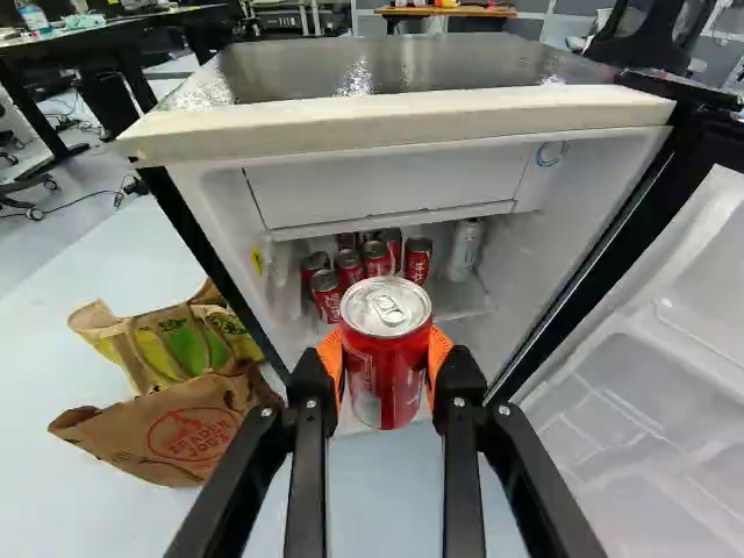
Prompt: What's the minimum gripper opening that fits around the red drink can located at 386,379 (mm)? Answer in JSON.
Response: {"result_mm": 50}

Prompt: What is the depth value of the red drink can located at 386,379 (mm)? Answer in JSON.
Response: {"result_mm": 169}

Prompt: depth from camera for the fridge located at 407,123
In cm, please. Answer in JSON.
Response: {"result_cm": 20.1}

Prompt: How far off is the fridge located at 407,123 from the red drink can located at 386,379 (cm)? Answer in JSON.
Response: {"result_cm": 17.9}

